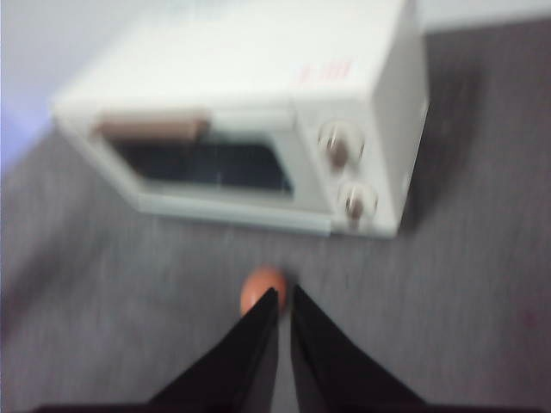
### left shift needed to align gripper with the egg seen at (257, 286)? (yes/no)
yes

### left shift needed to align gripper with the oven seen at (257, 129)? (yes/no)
yes

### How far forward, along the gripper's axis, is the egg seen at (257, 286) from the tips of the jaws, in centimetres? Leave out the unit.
22.7

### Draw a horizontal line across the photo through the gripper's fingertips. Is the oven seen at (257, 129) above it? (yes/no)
yes

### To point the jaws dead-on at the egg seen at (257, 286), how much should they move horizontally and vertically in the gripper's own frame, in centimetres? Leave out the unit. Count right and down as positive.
[-2.5, 14.4]

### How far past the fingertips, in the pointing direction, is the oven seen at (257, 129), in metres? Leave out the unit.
0.232

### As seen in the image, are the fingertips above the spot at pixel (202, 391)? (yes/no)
yes

